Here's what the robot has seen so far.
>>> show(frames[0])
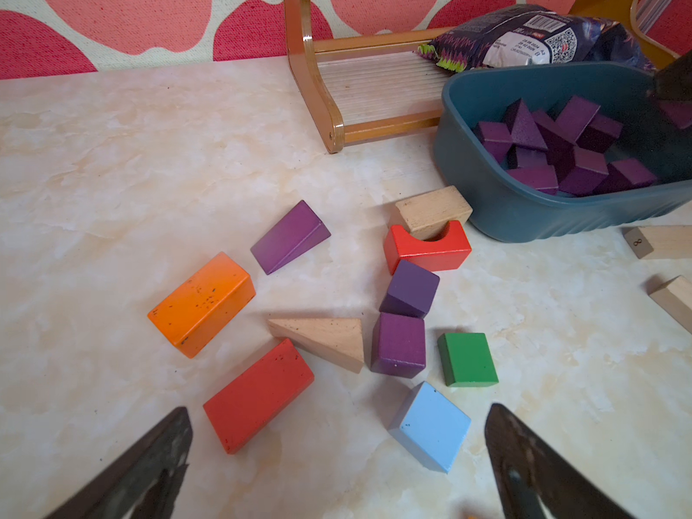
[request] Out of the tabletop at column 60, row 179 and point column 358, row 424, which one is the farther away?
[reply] The tabletop at column 60, row 179
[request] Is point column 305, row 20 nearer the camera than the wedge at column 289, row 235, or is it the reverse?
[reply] The wedge at column 289, row 235
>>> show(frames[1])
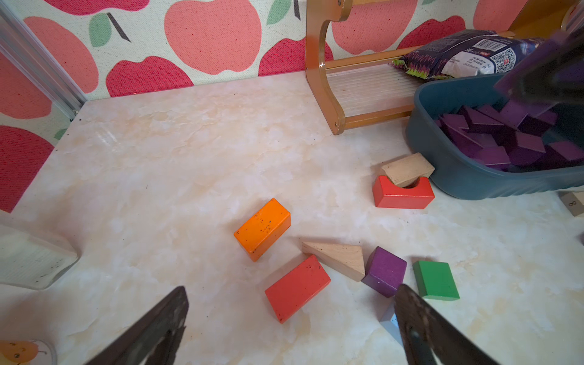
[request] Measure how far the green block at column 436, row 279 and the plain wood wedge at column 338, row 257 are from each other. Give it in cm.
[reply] Roughly 9.5 centimeters
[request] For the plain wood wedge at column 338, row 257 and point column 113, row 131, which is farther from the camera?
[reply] Point column 113, row 131
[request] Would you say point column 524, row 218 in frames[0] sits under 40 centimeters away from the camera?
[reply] Yep
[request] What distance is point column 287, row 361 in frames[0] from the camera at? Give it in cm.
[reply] Roughly 18.3 centimeters
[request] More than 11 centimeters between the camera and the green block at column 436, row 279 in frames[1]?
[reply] Yep
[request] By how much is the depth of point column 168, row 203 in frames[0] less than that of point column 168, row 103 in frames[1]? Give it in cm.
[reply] 15.3 centimeters
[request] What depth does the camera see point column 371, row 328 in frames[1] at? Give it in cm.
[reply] Roughly 18.9 centimeters
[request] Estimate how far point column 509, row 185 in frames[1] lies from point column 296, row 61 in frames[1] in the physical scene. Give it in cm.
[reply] Roughly 43.1 centimeters
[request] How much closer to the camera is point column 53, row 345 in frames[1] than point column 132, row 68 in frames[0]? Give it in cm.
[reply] 19.1 centimeters
